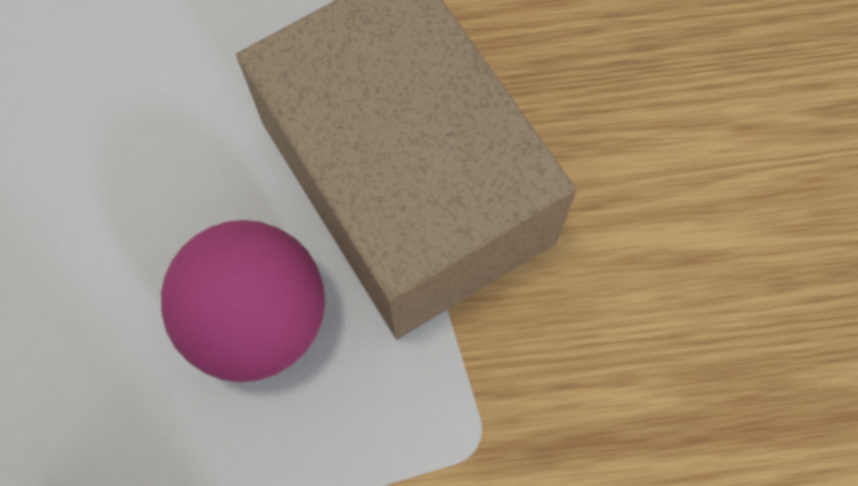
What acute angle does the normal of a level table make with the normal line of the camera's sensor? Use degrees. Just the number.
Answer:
18
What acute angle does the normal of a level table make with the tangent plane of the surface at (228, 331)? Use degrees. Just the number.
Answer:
54
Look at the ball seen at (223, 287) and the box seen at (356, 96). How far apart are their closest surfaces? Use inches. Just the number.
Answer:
0.3
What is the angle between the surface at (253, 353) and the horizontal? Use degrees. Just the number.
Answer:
56
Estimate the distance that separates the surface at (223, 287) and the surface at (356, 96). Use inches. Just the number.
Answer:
2.2
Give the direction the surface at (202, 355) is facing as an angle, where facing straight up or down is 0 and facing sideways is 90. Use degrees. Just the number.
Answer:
62
